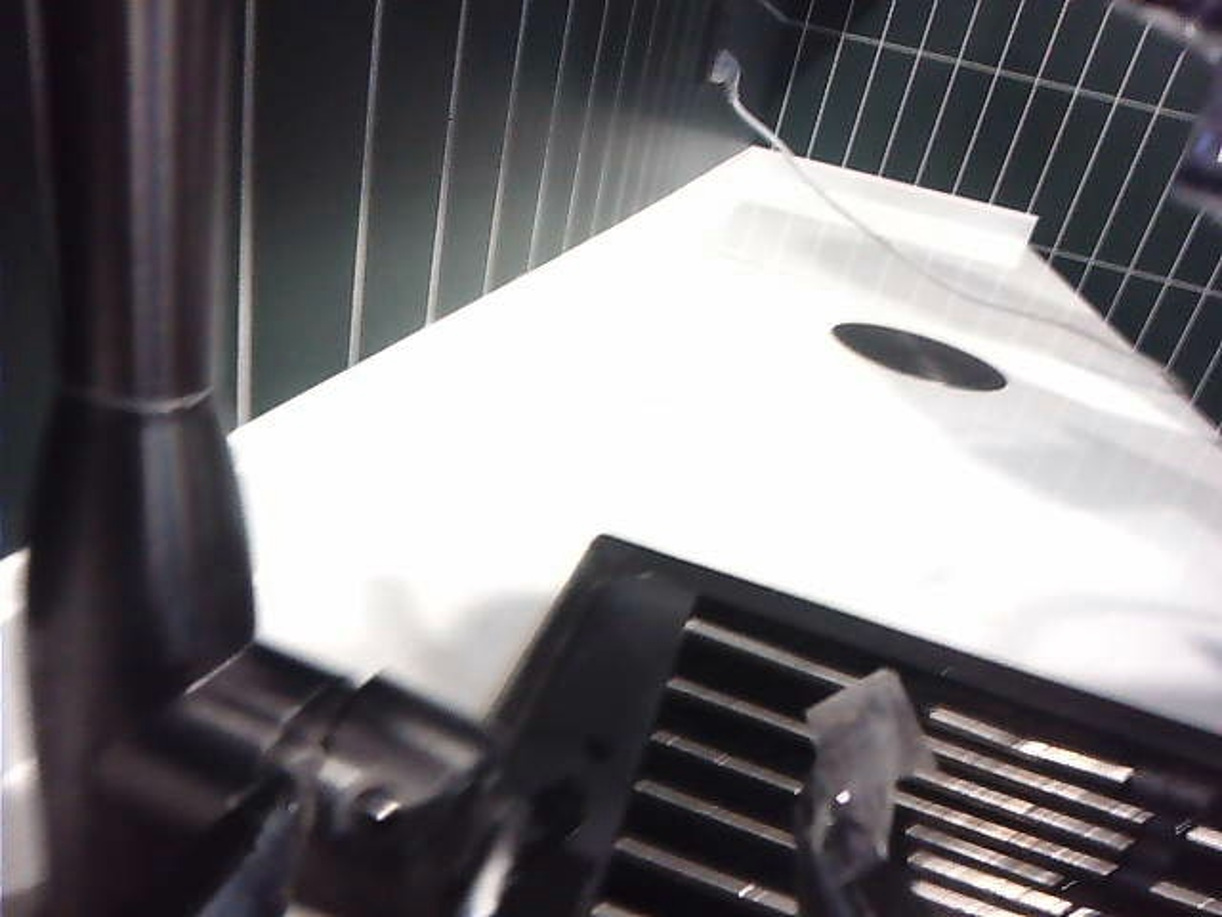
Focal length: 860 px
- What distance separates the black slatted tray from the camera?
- around 30.0 cm
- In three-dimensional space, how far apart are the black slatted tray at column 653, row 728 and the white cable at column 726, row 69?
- around 90.5 cm
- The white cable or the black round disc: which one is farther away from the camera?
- the white cable
